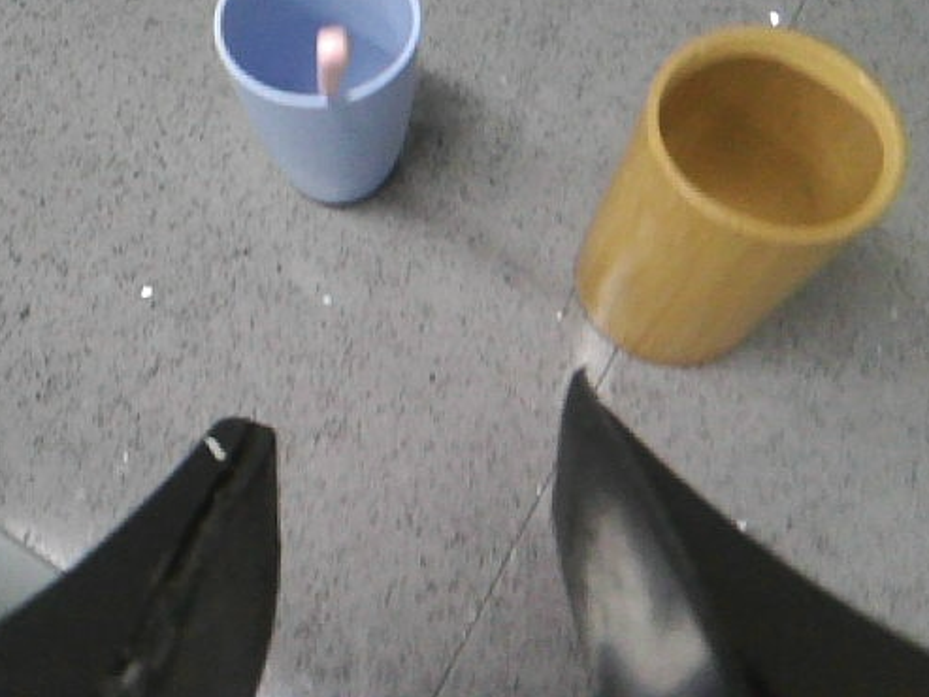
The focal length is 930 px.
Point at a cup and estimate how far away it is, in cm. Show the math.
Location: (766, 153)
Edges: (585, 306), (857, 64)
Span in pixels = sqrt((857 - 585)^2 + (306 - 64)^2) = 364 px
Physical span: about 14.4 cm
Distance = focal length * physical span / span in pixels = 930 * 14.4 / 364 = 36.8 cm
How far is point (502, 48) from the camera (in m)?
0.477
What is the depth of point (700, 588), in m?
0.074
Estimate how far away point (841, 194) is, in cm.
31.9
